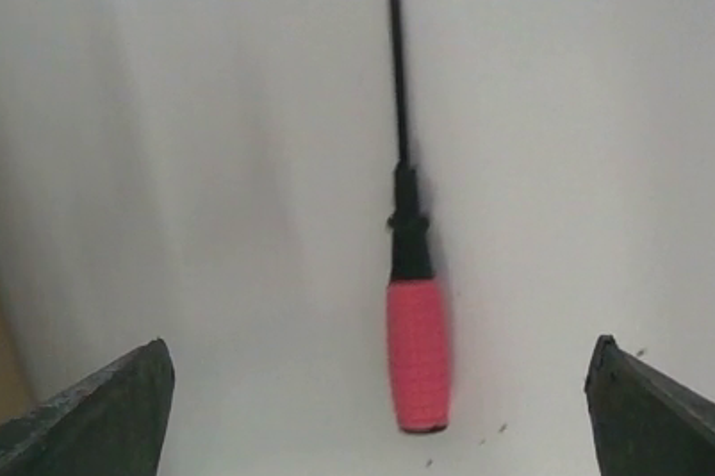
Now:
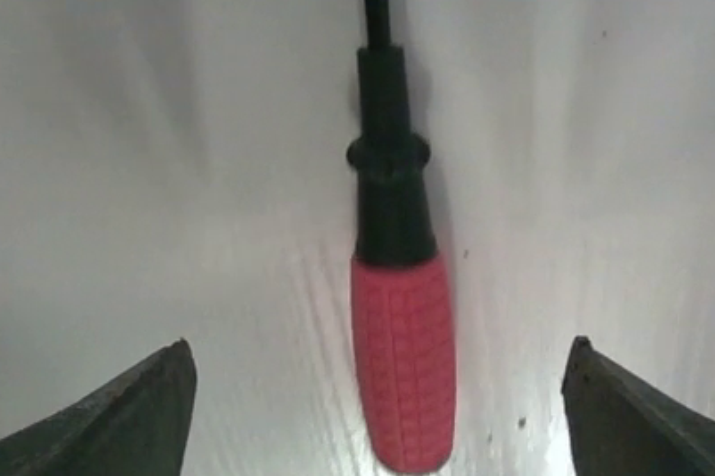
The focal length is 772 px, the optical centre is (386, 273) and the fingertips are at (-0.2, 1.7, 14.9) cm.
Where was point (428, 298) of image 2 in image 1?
[430, 304]
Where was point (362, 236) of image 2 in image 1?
[394, 266]
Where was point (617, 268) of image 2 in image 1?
[577, 302]
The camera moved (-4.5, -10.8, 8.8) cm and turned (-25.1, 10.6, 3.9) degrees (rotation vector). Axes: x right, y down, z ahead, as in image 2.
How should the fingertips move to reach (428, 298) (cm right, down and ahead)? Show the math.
In image 1: (430, 304)
Lens distortion: small
Without the rotation = (430, 304) rotated by (25.1, -10.6, -3.9) degrees = (272, -52)
Shift in y = -52 - 298 = -350 px
Pixels from centre = -52 - 273 = -325 px
Depth = (focal length * move down - pixels from centre * move ahead) / shift = (772 * (-10.8) - (-325) * 8.8) / (-350) = (-8337.6 - (-2860)) / (-350) = -5477.6 / (-350) = 15.7 cm
Right of the camera = (x - centre x) * depth / focal length = (428 - 386) * 15.7 / 772 = 0.9 cm
Down from the camera = (y - centre y) * depth / focal length = (298 - 273) * 15.7 / 772 = 0.5 cm
Offset = (right, down, depth) - fingertips = (0.9, 0.5, 15.7) - (-0.2, 1.7, 14.9) = (1.1, -1.2, 0.8) cm
Would the fingertips close on that exact spot? maybe
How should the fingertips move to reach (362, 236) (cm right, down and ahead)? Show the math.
In image 1: (394, 266)
Lens distortion: small
Without the rotation = (394, 266) rotated by (25.1, -10.6, -3.9) degrees = (227, -97)
Shift in y = -97 - 236 = -333 px
Pixels from centre = -97 - 273 = -370 px
Depth = (focal length * move down - pixels from centre * move ahead) / shift = (772 * (-10.8) - (-370) * 8.8) / (-333) = (-8337.6 - (-3256)) / (-333) = -5081.6 / (-333) = 15.3 cm
Right of the camera = (x - centre x) * depth / focal length = (362 - 386) * 15.3 / 772 = -0.5 cm
Down from the camera = (y - centre y) * depth / focal length = (236 - 273) * 15.3 / 772 = -0.7 cm
Offset = (right, down, depth) - fingertips = (-0.5, -0.7, 15.3) - (-0.2, 1.7, 14.9) = (-0.3, -2.4, 0.4) cm
Would the fingertips close on that exact spot? no
